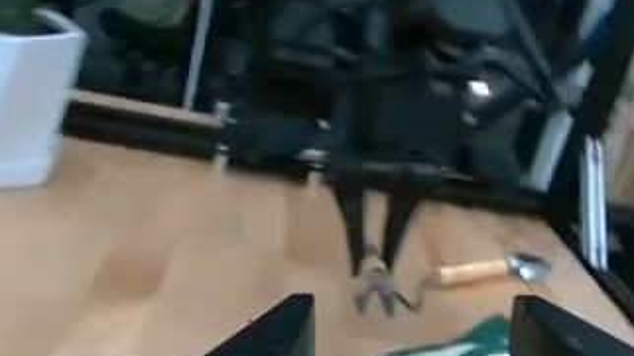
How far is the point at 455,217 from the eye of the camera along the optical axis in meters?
0.753

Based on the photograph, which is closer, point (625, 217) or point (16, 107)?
point (16, 107)

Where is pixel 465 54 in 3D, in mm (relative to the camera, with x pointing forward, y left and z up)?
(407, -95, 79)

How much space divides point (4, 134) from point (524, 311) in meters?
0.561

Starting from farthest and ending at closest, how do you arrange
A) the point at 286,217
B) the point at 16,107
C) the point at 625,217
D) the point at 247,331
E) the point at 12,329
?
the point at 625,217 > the point at 286,217 > the point at 16,107 > the point at 12,329 > the point at 247,331

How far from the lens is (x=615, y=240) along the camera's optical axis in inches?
31.78

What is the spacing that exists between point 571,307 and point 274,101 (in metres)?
0.381

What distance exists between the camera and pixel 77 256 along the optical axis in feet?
1.666

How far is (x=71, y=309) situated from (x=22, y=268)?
0.206ft

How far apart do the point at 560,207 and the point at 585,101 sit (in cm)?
13.5

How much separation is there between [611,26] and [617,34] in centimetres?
1.1

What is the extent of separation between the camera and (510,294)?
600 mm

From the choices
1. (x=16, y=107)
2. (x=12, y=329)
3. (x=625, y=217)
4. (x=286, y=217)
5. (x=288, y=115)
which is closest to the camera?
(x=12, y=329)

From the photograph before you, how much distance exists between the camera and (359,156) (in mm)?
438

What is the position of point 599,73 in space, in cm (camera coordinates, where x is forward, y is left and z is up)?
(73.3, -33.1, 12.2)

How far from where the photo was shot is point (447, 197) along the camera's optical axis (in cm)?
79.1

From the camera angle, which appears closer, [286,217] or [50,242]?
[50,242]

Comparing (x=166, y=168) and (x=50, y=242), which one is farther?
(x=166, y=168)

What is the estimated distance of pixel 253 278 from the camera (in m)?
0.530

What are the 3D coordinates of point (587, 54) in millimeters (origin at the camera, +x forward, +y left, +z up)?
(736, -317, 145)

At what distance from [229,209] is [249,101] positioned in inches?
6.04

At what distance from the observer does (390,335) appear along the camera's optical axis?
49.3 cm

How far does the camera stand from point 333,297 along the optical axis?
529 millimetres
